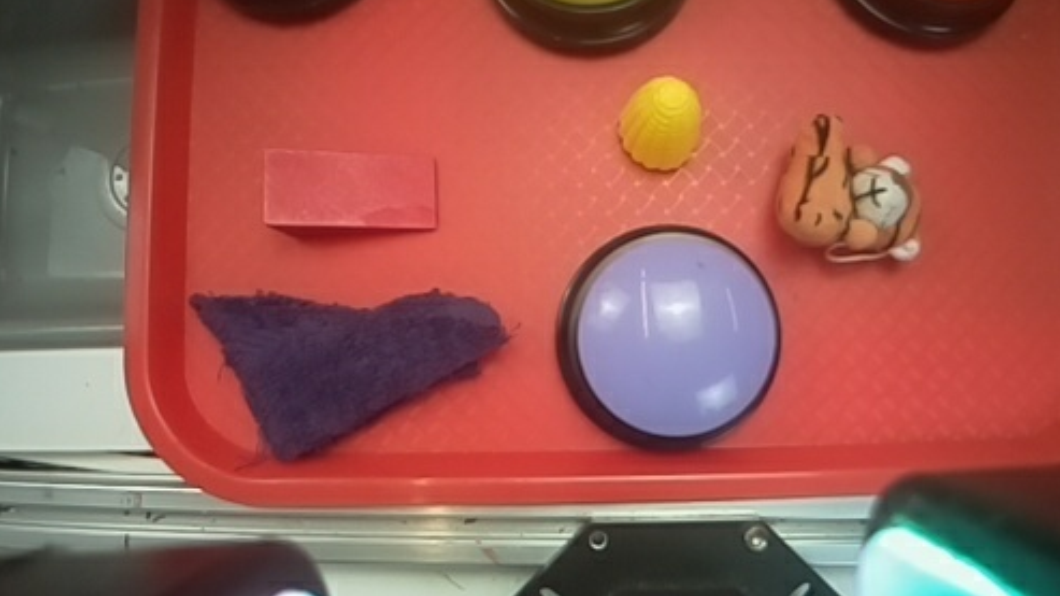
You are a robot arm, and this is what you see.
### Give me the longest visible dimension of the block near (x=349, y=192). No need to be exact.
roughly 6 cm

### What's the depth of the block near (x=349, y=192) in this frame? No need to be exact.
roughly 27 cm

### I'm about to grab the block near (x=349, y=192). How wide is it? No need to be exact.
roughly 3 cm

